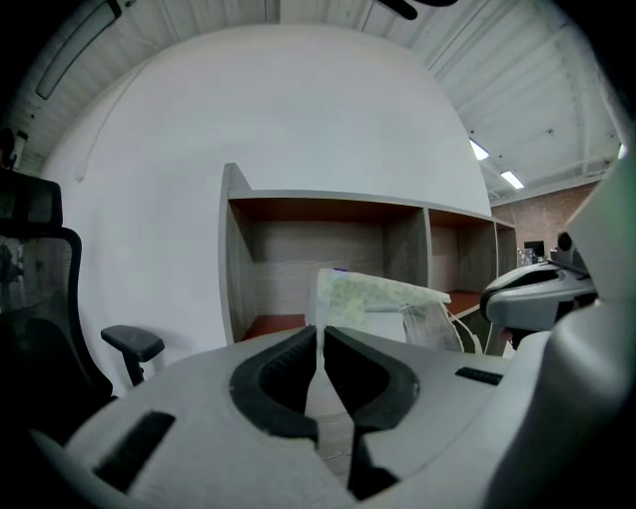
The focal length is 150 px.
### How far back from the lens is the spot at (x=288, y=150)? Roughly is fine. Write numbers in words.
thirty-one centimetres

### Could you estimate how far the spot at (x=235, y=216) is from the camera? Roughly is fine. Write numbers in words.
twenty centimetres

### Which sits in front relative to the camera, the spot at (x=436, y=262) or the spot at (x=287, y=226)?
the spot at (x=287, y=226)

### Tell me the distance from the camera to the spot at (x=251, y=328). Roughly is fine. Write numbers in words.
twenty-three centimetres

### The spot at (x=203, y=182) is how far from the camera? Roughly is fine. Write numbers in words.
twenty-eight centimetres

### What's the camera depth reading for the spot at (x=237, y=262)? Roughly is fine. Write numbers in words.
twenty-one centimetres

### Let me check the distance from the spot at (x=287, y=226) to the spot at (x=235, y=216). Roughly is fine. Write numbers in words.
thirteen centimetres

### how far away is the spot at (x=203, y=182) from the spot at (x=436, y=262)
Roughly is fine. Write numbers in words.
sixty-five centimetres

